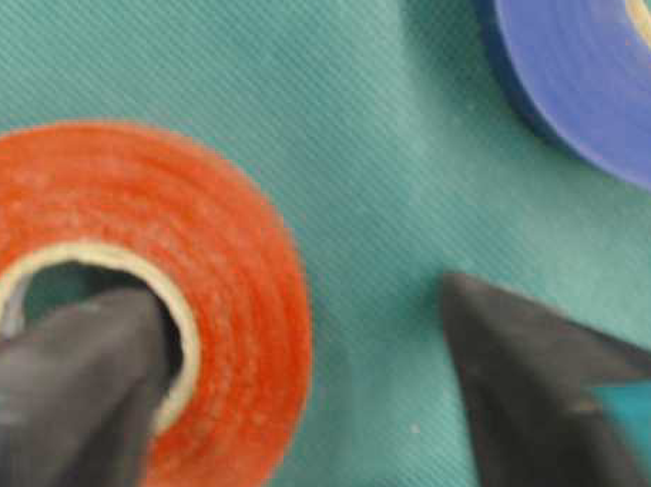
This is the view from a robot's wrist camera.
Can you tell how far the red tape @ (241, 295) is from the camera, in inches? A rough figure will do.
6 in.
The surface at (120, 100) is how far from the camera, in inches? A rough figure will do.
It's 6 in away.
